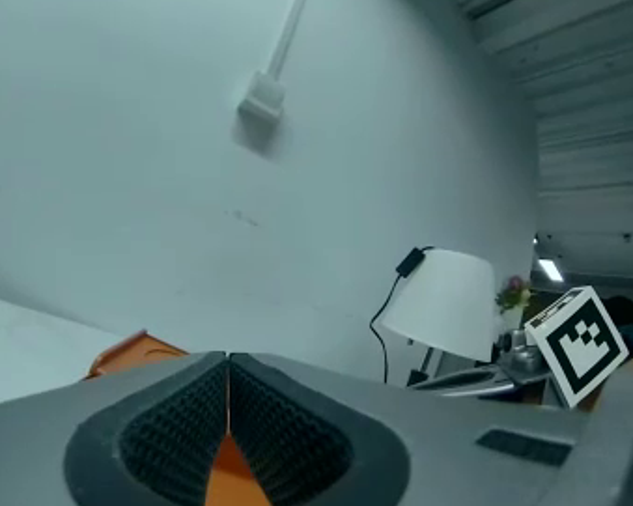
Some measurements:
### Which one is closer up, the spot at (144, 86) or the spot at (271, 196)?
The spot at (144, 86).

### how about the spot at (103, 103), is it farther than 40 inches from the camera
No.

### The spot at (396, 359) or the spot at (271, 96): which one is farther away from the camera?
The spot at (396, 359).

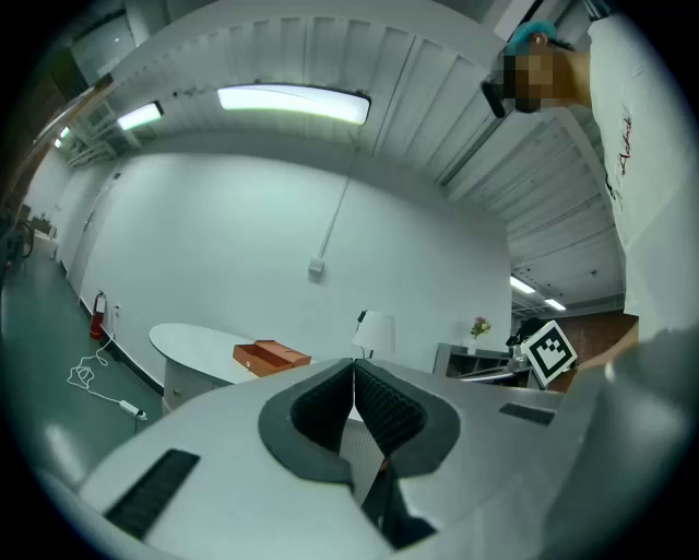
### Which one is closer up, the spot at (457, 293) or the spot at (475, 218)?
The spot at (457, 293).

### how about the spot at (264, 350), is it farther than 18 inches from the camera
Yes.

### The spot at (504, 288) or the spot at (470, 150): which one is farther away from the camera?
The spot at (504, 288).

